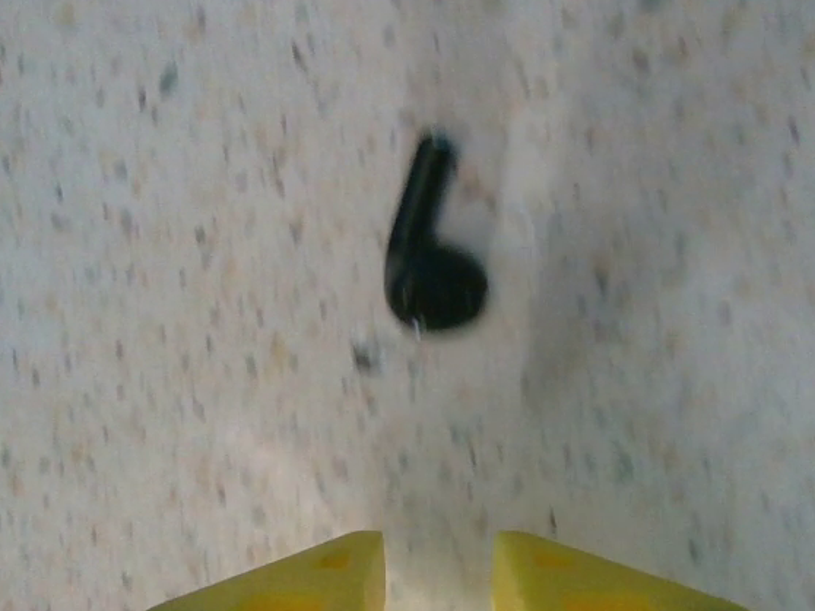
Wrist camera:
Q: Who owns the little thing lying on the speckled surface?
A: I can't tell who owns it from the photo.
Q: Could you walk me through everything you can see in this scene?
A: A small black object with a rounded end and a straight stem, resembling a wireless earbud, lies on a pale surface speckled with grey, tan and greenish flecks. Two yellow gripper fingers poke in from the bottom edge, with a gap between them. The picture is a little blurry, and soft shadows and lighter patches fall across the surface.
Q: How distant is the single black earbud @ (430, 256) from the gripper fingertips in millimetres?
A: Roughly 49 millimetres.
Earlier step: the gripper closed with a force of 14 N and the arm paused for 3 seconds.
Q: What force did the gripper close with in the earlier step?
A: It closed with a force of 14 N.
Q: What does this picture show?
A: It shows a black earbud-like object lying on a light speckled surface, with the tips of two yellow gripper fingers at the bottom edge.
